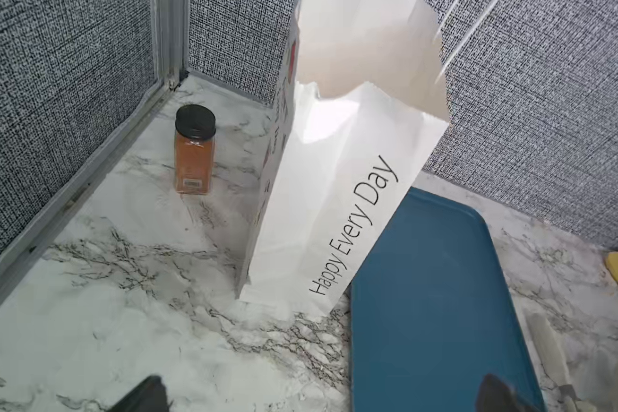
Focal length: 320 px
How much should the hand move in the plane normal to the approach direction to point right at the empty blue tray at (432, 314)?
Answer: 16.0 centimeters to the right, 22.3 centimeters down
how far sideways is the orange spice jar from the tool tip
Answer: 13.7 centimeters to the left
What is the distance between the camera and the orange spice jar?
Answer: 37.0 centimeters
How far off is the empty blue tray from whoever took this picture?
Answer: 42.5 centimeters
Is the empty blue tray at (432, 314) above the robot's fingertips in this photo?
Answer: yes
